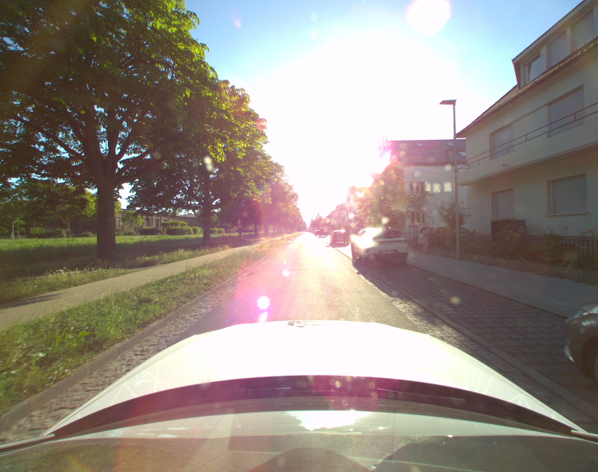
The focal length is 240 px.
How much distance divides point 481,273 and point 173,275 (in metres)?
9.64

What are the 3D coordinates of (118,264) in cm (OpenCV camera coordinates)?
(-702, 110, 966)

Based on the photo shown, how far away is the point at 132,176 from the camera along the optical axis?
10.9m

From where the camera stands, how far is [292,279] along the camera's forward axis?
25.1 ft

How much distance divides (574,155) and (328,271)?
378 inches

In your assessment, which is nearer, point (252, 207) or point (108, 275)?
point (108, 275)

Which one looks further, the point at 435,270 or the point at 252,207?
the point at 252,207

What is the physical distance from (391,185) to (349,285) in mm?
21458

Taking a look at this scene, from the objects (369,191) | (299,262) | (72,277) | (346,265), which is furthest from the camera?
(369,191)

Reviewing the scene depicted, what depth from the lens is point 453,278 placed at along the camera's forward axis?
7.18 m

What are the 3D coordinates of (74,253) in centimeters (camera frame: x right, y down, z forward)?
(-1161, 88, 1281)

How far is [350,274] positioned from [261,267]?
160 inches

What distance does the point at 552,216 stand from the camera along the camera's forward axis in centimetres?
936

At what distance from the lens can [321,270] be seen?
952 centimetres

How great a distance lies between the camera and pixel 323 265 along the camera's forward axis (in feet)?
35.0

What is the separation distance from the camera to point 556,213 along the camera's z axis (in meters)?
9.13

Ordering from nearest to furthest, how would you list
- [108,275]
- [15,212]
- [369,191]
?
[108,275] < [369,191] < [15,212]

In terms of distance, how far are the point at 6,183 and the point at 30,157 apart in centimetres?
408

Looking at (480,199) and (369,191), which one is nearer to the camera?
(480,199)

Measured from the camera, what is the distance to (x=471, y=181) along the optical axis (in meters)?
12.7

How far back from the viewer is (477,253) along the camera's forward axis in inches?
388

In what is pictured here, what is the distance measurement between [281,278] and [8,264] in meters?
11.3

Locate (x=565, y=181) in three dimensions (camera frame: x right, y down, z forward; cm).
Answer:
(1014, -206, 896)
